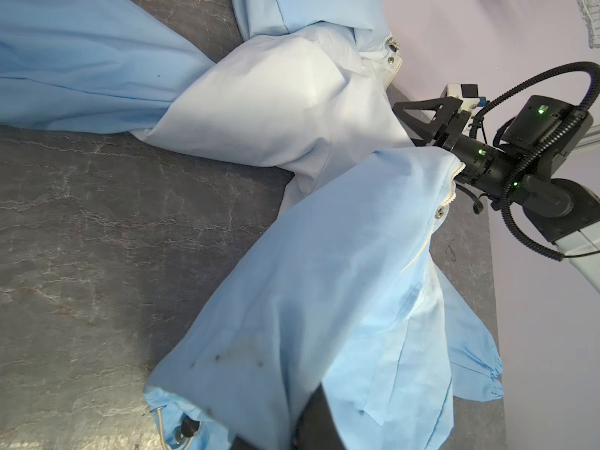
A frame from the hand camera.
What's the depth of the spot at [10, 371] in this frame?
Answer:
Roughly 167 mm.
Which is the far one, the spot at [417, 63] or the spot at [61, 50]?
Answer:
Looks like the spot at [417, 63].
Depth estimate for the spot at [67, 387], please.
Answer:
Approximately 185 mm.
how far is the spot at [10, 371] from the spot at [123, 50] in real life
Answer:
Around 244 mm, point to point.
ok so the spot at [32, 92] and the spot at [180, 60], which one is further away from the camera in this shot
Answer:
The spot at [180, 60] is more distant.
